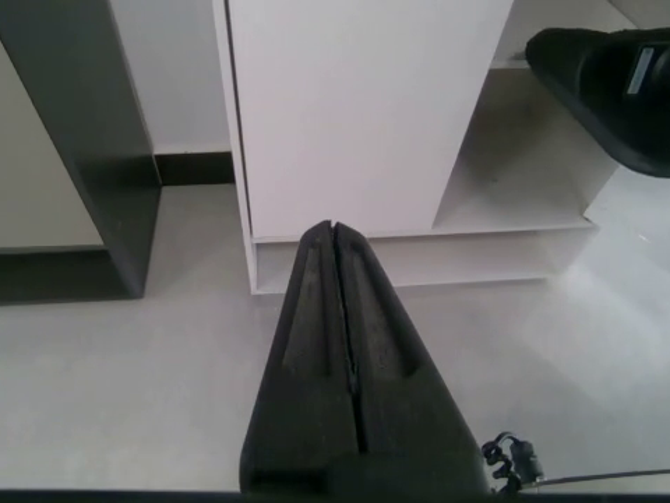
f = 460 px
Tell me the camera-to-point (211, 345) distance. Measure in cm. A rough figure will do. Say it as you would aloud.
Forty-eight centimetres
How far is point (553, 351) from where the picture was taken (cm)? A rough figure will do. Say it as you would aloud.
Fifty-two centimetres
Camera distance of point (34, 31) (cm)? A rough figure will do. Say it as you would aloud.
Twenty-nine centimetres
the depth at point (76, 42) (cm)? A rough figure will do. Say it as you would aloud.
Thirty-six centimetres
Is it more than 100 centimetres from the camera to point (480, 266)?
Nope
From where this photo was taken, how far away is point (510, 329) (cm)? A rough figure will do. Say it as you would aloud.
Fifty-three centimetres
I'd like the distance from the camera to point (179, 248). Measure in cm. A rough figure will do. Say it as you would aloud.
Fifty-five centimetres
